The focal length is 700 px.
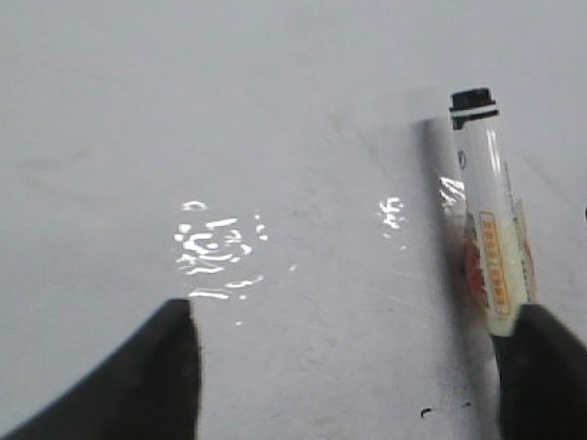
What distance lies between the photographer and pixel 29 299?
0.191m

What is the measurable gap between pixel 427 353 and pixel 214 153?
0.330ft

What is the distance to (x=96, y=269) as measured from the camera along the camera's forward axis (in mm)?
197

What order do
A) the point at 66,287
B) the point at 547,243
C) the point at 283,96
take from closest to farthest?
the point at 66,287 → the point at 283,96 → the point at 547,243

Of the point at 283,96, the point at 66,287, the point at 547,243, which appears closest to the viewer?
the point at 66,287

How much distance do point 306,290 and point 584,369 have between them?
0.138 m

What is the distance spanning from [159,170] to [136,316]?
0.040 metres

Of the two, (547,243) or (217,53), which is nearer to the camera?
(217,53)

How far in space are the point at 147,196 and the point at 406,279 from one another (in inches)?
3.57

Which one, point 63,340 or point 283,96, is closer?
point 63,340

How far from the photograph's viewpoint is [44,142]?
19.0cm

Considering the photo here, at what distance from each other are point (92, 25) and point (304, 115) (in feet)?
0.220

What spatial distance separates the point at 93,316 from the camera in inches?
7.77

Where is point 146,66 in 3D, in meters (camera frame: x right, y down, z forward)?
(-0.041, -0.043, 0.199)

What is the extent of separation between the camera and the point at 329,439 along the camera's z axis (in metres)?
0.229

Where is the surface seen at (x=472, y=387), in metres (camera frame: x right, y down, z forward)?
(0.063, 0.059, 0.252)

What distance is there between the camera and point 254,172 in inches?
8.43

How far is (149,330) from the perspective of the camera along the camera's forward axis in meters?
0.104

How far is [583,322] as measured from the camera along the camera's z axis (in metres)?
0.276

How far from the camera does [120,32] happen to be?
0.196 meters

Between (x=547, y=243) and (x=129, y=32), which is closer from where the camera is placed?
(x=129, y=32)

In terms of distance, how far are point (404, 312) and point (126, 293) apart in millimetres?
92

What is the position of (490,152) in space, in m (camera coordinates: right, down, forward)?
(0.064, -0.022, 0.224)
